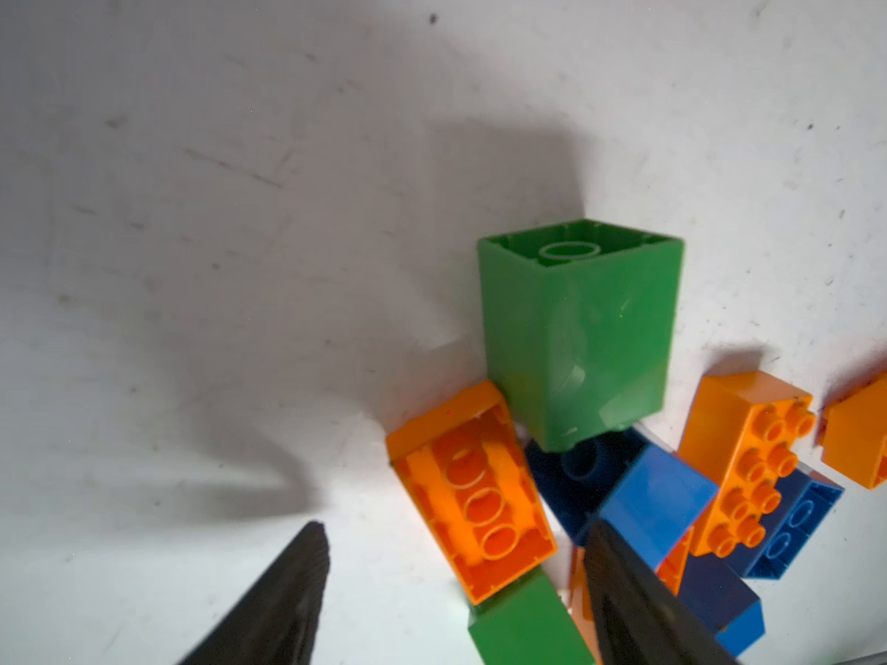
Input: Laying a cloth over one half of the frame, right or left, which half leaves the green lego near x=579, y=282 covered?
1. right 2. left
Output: 1
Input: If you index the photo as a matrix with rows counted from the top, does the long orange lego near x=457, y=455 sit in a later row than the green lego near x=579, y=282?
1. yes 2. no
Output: 1
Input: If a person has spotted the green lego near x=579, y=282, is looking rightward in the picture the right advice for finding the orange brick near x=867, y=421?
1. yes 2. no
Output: 1
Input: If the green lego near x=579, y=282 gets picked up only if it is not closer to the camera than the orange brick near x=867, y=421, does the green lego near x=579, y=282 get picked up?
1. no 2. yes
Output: 1
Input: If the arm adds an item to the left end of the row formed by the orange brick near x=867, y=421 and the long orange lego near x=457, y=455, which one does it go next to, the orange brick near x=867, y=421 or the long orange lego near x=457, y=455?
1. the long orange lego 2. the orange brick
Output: 1
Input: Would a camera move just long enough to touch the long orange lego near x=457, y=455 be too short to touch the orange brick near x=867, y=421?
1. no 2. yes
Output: 2
